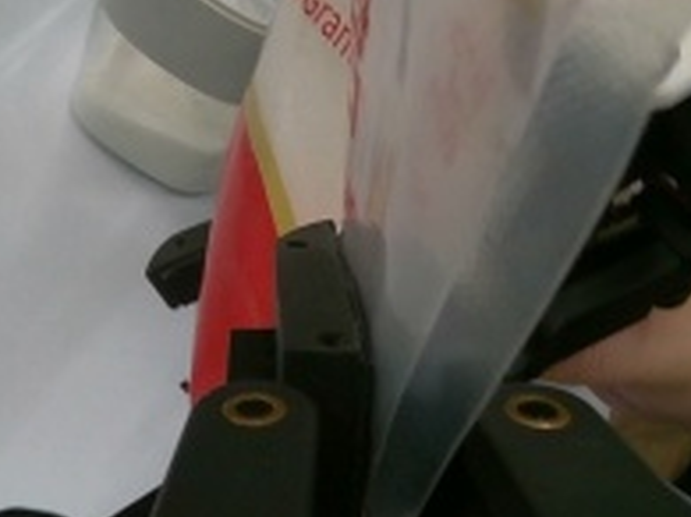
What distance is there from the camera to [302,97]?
136 millimetres

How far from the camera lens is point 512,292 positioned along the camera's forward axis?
0.07 meters

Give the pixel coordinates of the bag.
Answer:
(476, 210)

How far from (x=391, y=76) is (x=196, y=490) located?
0.05m

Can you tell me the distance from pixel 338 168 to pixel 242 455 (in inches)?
2.44

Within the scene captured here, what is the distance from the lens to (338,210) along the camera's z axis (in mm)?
118

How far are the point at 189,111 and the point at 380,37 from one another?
6.94 inches

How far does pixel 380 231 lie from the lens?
9.0 cm

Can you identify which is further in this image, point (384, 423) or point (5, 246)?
point (5, 246)

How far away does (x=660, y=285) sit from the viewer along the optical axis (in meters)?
0.17

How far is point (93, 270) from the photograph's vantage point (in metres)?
0.28

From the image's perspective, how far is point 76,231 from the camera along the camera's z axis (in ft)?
0.92

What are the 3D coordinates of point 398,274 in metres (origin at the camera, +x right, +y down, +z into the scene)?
(0.005, 0.002, 0.083)

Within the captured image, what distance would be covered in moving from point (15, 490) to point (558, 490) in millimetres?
219

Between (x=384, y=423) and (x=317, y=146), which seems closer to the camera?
(x=384, y=423)

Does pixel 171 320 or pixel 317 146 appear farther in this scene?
pixel 171 320

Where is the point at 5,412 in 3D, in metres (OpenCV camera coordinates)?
(-0.114, 0.051, 0.245)

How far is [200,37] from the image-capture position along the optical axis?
0.23 meters
